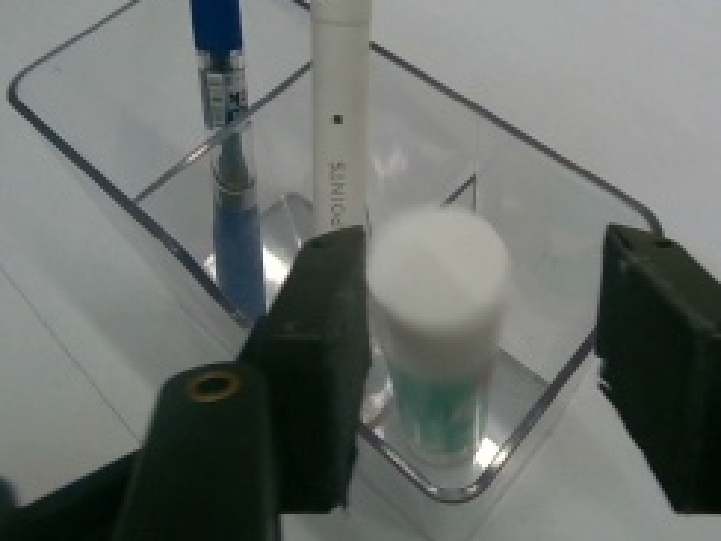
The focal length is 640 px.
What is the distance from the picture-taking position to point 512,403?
196 millimetres

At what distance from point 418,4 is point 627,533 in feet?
0.765

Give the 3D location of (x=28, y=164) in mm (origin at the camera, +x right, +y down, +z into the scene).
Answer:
(-131, -43, 268)

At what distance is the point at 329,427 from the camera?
77mm

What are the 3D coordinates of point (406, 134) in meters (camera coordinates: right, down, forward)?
(0.011, -0.032, 0.150)

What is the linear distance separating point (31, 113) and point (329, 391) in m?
0.101

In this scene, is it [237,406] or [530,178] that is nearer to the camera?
[237,406]

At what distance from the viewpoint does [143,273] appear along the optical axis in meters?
0.236

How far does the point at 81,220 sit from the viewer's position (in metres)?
0.251

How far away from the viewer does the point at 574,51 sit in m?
0.266

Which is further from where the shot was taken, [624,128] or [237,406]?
[624,128]

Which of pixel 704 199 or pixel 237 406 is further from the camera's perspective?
pixel 704 199

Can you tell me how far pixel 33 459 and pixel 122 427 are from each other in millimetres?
27

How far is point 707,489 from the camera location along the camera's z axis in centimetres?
7.4

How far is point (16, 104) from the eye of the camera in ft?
0.460

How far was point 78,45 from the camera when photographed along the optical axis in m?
0.149

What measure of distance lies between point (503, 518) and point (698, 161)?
5.96 inches

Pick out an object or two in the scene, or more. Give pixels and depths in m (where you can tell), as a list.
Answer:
- white pen (341, 66): 0.138 m
- glue stick (444, 317)
- clear plastic organizer box (81, 96)
- blue pen (214, 22): 0.158 m
